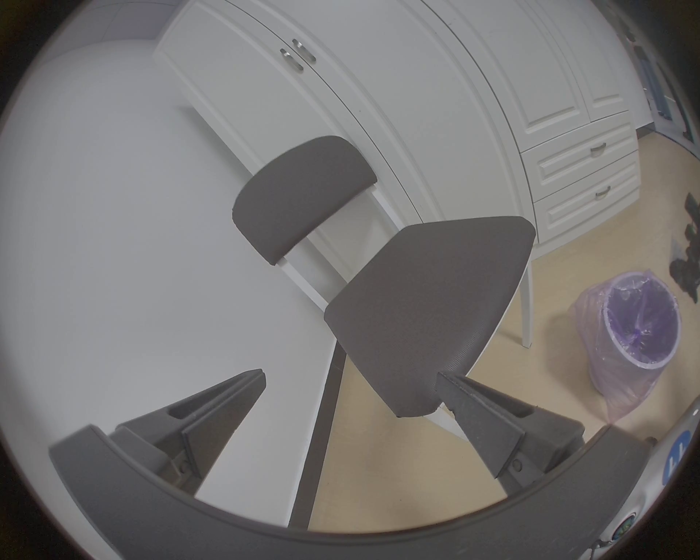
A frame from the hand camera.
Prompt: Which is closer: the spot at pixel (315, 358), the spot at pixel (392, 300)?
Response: Pretty sure it's the spot at pixel (392, 300).

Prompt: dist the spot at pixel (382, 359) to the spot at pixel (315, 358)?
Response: Roughly 60.8 centimetres.

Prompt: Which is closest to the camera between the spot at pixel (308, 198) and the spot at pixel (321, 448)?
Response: The spot at pixel (308, 198) is closer.

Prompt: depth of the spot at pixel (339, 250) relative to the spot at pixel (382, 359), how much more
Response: Roughly 47.0 centimetres farther from the camera.

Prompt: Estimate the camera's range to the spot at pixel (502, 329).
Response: It's roughly 52.9 centimetres from the lens.

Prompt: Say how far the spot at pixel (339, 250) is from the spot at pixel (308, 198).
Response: Roughly 30.7 centimetres in a straight line.

